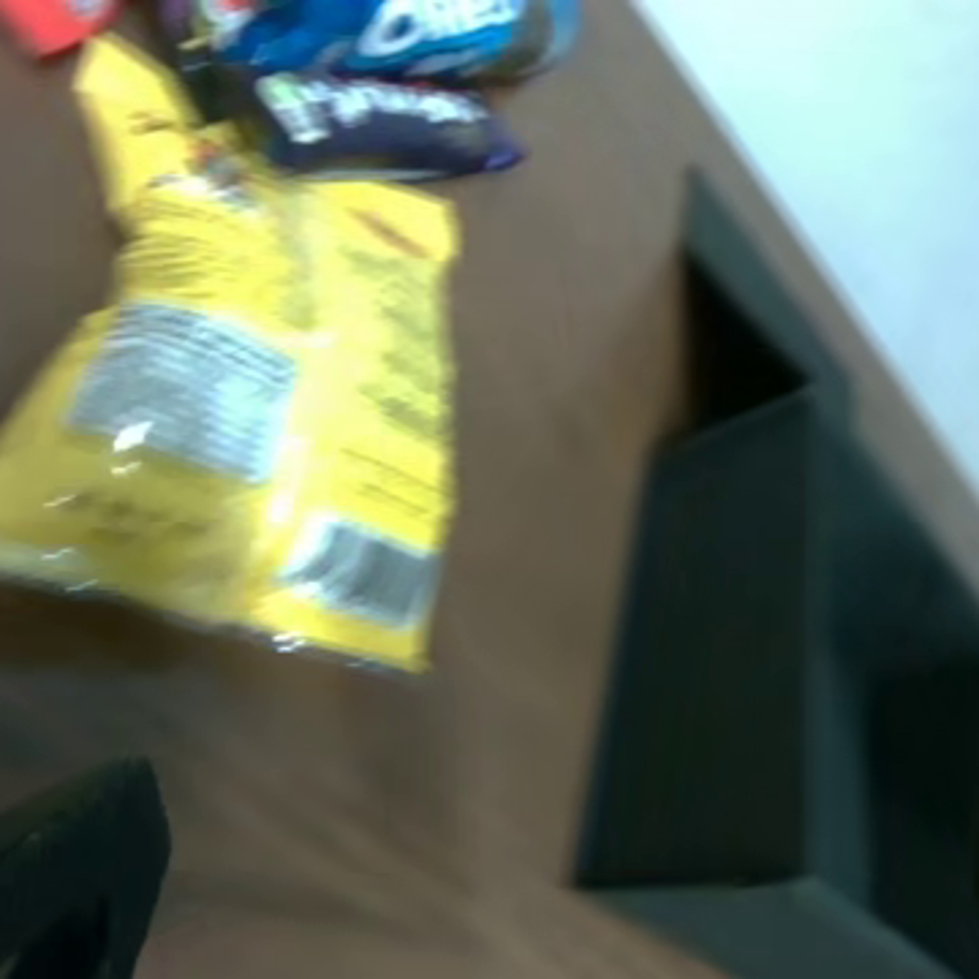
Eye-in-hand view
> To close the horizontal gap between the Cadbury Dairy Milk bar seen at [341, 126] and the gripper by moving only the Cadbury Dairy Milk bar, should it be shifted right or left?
Right
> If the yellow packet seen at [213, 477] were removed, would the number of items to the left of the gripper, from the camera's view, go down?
Yes
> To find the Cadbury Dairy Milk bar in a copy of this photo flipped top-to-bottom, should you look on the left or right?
Left
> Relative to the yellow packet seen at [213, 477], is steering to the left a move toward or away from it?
Toward
